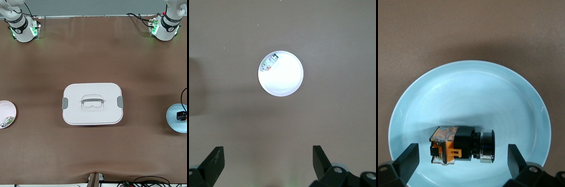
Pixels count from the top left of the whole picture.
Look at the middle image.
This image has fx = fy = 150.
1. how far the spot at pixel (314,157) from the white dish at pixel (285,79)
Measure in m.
~0.505 m
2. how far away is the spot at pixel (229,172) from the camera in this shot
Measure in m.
~0.710 m
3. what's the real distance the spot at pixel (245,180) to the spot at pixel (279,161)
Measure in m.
~0.197 m
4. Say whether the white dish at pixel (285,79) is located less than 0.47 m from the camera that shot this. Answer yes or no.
no
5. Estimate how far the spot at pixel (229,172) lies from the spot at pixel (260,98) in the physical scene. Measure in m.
~0.396 m
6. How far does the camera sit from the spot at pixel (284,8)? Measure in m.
~0.589 m
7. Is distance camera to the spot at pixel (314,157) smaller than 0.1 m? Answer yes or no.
no
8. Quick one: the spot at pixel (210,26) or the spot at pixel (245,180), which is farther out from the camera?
the spot at pixel (245,180)
